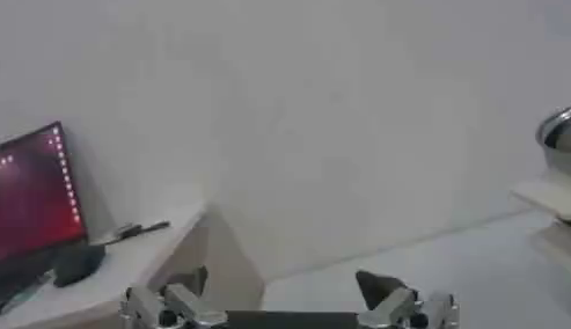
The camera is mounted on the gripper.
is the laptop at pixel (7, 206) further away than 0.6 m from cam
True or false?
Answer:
true
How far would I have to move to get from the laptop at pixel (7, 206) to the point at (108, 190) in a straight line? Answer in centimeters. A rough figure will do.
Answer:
Looks like 22 cm.
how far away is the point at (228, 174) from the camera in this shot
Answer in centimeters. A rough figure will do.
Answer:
Depth: 75 cm.
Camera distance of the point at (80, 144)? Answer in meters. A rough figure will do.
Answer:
Around 0.78 m.
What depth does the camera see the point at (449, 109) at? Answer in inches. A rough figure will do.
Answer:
Somewhere near 27 in.
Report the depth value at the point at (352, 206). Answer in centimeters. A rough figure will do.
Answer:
Its depth is about 74 cm.
